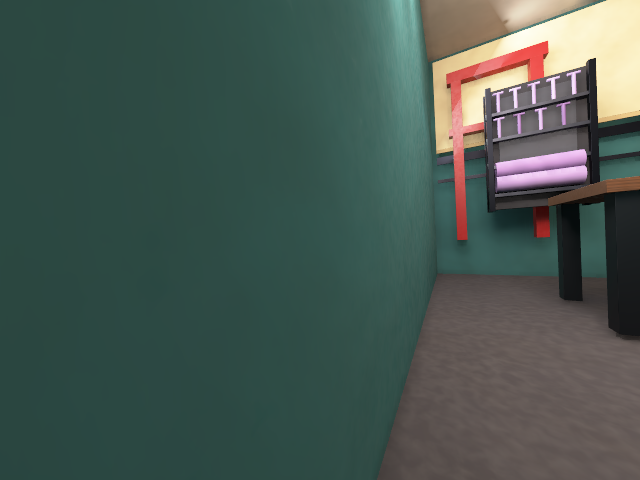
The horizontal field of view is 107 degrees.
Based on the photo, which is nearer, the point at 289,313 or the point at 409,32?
the point at 289,313

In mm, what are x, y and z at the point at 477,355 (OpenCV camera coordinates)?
(680, 499, 1029)

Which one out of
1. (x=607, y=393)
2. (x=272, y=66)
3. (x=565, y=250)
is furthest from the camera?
(x=565, y=250)

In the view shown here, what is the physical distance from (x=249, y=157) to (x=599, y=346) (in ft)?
5.35

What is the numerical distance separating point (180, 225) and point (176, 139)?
0.06 m

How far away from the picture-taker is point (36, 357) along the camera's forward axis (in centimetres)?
10.7

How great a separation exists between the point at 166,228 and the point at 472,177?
3264mm

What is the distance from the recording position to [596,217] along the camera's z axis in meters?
2.33

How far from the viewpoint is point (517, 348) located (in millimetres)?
1070

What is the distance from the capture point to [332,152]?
393mm

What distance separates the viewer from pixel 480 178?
2768 millimetres

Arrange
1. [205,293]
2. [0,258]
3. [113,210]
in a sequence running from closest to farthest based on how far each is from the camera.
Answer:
[0,258]
[113,210]
[205,293]

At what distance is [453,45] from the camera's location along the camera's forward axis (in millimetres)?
2728

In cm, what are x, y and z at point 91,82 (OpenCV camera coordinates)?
(-12.3, -8.5, 12.8)

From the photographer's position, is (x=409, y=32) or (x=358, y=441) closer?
(x=358, y=441)

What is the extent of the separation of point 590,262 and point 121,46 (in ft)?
11.78

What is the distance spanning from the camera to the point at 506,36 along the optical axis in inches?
102.54

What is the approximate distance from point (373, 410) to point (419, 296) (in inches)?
35.69

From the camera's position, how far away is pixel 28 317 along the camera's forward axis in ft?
0.35

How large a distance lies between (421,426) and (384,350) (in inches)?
10.34

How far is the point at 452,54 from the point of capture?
9.359 ft

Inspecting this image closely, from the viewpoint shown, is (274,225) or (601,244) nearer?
(274,225)

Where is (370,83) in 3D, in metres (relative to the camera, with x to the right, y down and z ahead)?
(0.130, -0.402, 0.612)
